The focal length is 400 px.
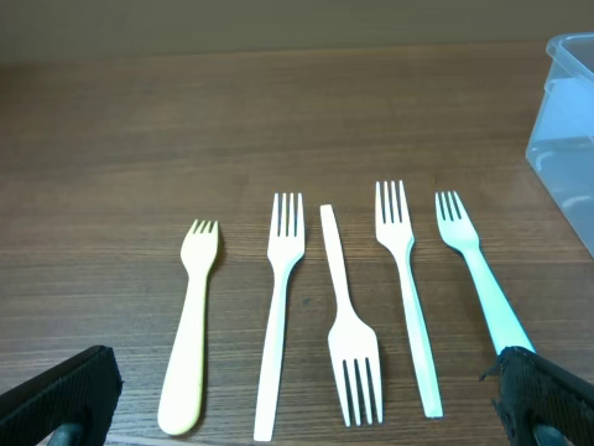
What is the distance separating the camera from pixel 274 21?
21.46 inches

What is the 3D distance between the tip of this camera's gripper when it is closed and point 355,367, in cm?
14.2

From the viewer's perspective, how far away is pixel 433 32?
1.772 feet

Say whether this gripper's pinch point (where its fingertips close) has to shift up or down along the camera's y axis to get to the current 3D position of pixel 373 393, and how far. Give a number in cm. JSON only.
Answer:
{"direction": "down", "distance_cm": 5.9}

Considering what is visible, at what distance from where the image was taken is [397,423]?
20.6cm

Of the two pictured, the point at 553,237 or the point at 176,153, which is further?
the point at 176,153

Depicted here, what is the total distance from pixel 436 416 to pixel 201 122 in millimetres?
360

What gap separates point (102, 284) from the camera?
0.29 m

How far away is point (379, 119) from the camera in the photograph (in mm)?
417

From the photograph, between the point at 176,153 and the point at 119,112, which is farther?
the point at 119,112

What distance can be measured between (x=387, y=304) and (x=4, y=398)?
0.719ft

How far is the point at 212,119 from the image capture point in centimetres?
44.2

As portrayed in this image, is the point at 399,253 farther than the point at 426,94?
No

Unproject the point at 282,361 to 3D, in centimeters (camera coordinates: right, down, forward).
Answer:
(-0.8, 8.1, 23.6)

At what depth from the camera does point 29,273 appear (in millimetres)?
301

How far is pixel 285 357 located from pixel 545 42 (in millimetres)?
551

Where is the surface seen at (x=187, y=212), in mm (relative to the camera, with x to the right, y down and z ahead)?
(-90, -9, 336)

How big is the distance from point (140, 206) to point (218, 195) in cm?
6.6

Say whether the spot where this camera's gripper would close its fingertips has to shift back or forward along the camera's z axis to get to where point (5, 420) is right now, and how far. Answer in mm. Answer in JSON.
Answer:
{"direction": "back", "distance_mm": 31}

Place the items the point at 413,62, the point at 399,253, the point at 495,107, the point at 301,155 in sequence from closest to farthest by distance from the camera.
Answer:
the point at 399,253
the point at 301,155
the point at 495,107
the point at 413,62

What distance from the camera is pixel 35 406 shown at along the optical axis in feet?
0.23

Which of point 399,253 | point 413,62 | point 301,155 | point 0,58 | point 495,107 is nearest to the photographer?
point 399,253

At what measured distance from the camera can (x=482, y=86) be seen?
45.2 cm

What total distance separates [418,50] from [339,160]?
268 millimetres

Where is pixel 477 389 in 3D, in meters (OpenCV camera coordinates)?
(0.099, 0.091, 0.215)

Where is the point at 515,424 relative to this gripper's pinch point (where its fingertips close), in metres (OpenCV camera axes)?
(0.046, 0.011, -0.008)

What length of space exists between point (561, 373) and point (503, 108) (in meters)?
0.41
